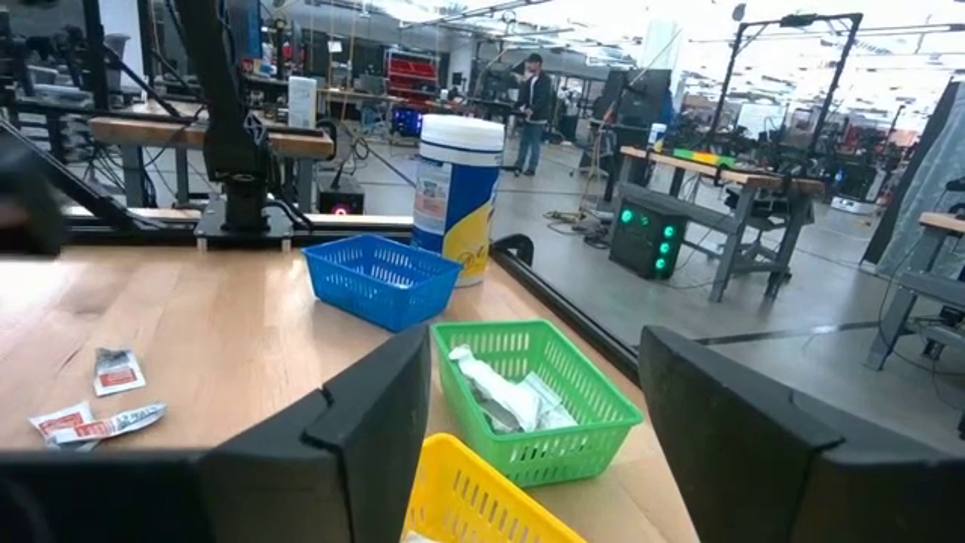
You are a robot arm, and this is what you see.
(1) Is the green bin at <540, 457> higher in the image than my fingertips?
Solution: No.
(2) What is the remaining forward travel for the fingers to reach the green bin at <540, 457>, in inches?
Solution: Around 6.9 in forward.
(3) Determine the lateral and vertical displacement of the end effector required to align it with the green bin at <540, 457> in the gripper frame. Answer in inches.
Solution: The alignment correction needed for the green bin at <540, 457> in gripper coordinates is 1.1 in right and 7.1 in down.
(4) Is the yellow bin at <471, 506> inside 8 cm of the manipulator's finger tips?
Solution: no
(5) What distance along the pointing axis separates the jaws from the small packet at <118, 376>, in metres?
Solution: 0.240 m more.
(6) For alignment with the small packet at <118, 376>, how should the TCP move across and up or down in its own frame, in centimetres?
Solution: It's 30.5 cm left and 15.9 cm down in the gripper's frame.
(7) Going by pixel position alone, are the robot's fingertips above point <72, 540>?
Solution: Yes.
